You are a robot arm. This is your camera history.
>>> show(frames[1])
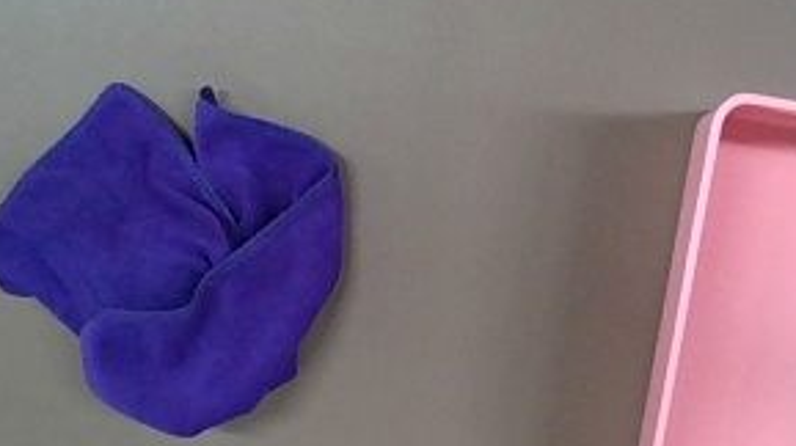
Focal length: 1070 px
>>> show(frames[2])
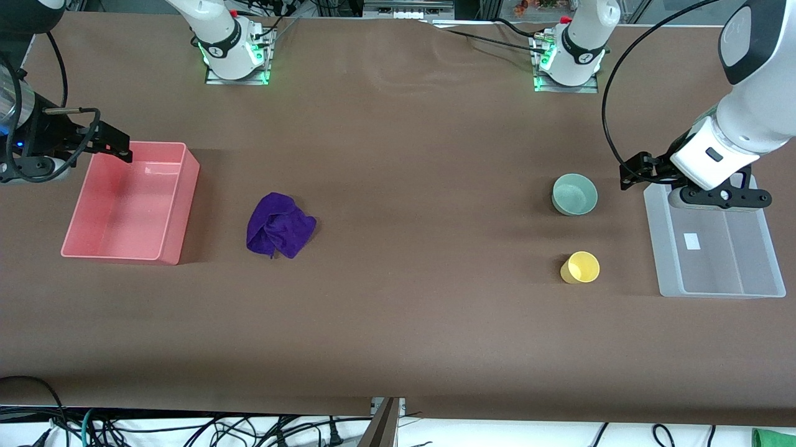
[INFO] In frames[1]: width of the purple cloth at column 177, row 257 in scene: 17cm
